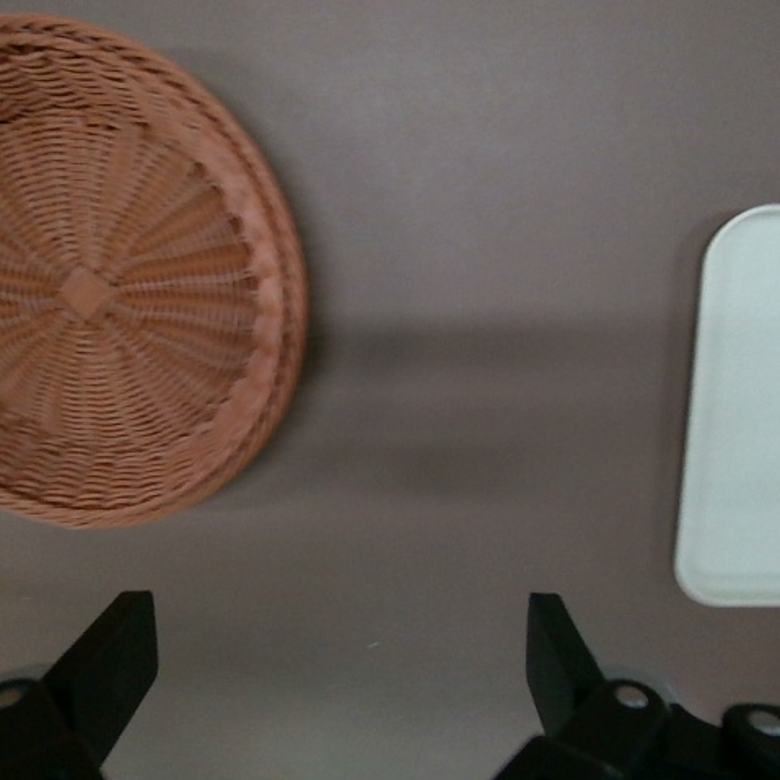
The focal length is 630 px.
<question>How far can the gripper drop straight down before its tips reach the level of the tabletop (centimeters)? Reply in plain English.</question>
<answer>I'd estimate 26.4 cm.</answer>
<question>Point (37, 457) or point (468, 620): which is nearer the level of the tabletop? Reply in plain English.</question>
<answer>Point (468, 620) is lower.</answer>
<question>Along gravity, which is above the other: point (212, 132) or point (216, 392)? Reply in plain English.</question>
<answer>It's point (212, 132).</answer>
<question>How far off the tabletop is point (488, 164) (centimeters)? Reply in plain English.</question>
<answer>Its height is 0.0 cm.</answer>
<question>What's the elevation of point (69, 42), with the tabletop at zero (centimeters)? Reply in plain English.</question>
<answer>Its height is 5.3 cm.</answer>
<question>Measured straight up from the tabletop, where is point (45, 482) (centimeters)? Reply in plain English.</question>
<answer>It's 4.0 cm up.</answer>
